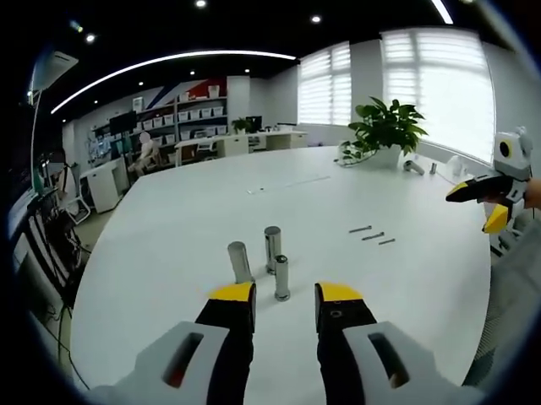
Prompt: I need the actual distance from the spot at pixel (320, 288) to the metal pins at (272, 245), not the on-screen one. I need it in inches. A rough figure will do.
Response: 5 inches

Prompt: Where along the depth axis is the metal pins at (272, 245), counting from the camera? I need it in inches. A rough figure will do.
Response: 8 inches

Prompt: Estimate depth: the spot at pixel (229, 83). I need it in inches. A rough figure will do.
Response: 169 inches

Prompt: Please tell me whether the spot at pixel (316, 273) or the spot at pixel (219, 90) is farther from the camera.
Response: the spot at pixel (219, 90)

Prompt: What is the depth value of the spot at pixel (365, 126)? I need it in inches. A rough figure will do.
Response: 28 inches

